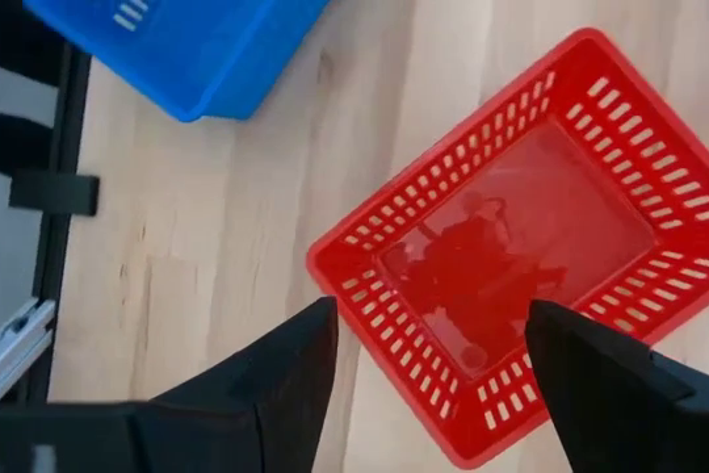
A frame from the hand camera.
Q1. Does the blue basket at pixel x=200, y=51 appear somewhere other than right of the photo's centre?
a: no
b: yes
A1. b

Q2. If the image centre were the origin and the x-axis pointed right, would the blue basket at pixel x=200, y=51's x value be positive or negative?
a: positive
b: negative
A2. b

